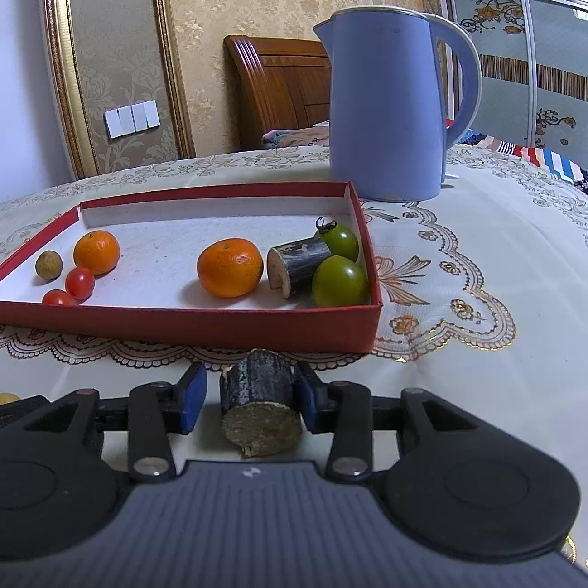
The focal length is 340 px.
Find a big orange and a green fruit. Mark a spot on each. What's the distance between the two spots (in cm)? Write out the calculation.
Big orange: at (231, 267), depth ≈ 21.1 cm
Green fruit: at (339, 281), depth ≈ 18.6 cm
Offset across the image ≈ 6.3 cm
Depth offset = 21.1 - 18.6 = 2.5 cm
Straight-line distance = sqrt(offset across the image^2 + depth offset^2) = sqrt(6.3^2 + 2.5^2) = 6.8 cm
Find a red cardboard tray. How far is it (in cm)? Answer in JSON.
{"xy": [152, 297], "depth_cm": 24.1}
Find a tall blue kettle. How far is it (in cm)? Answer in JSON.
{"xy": [392, 137], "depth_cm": 31.7}
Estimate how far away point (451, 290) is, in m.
0.20
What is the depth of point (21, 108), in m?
0.73
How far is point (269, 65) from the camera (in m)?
1.08
